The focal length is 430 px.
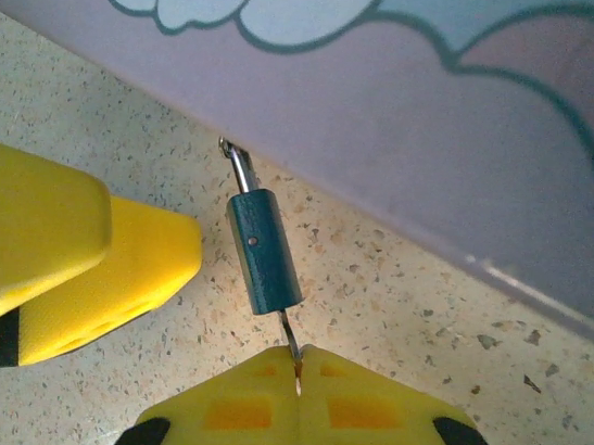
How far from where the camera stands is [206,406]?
69 mm

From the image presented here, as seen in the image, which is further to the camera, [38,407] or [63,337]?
[38,407]

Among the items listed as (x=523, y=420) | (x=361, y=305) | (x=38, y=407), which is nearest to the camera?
(x=523, y=420)

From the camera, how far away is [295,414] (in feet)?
0.216

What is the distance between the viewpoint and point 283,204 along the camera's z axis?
5.38 inches

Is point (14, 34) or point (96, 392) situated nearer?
point (96, 392)

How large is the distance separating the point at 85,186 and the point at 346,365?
58 millimetres

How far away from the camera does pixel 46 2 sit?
8.0 centimetres

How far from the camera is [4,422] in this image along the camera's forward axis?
9.91 inches

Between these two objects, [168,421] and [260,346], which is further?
[260,346]

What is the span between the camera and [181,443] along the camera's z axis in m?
0.059

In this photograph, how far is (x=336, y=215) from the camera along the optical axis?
125 millimetres

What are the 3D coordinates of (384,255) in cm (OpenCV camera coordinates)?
(2.4, 0.9, 11.5)

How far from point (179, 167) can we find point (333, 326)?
0.294ft

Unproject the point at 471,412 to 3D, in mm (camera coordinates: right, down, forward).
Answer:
(41, 45, 100)

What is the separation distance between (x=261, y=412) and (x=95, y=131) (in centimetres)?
18.4

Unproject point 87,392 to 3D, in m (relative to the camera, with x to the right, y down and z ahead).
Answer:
(-0.099, 0.080, 0.200)

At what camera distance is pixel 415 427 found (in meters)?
0.062

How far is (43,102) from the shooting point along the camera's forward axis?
0.248m

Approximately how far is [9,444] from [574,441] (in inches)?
11.34

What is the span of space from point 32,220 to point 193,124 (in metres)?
0.108

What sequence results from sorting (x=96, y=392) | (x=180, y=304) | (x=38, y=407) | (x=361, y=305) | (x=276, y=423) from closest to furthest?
(x=276, y=423)
(x=361, y=305)
(x=180, y=304)
(x=96, y=392)
(x=38, y=407)
